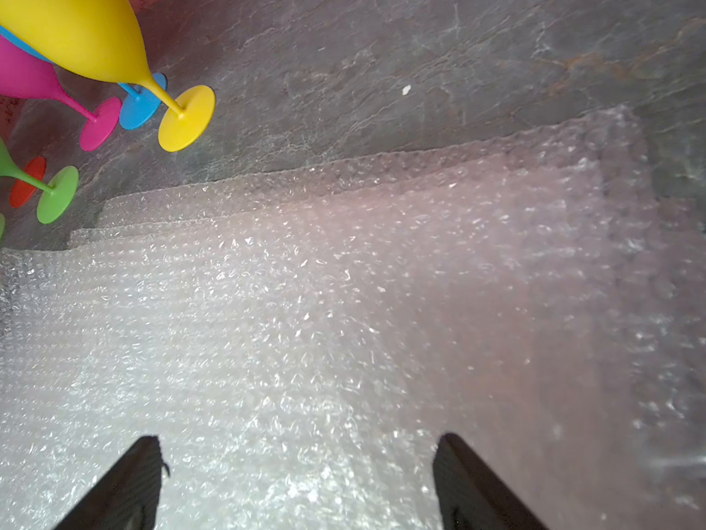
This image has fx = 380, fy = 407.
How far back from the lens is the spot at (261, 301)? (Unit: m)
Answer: Maybe 0.213 m.
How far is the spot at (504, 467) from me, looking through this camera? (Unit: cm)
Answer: 16.4 cm or so.
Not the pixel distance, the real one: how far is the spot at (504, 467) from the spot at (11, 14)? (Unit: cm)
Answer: The distance is about 36.7 cm.
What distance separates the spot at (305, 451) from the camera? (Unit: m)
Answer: It's 0.177 m away.
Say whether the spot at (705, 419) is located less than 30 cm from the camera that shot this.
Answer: yes
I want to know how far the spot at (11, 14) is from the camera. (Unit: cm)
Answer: Close to 20.8 cm.
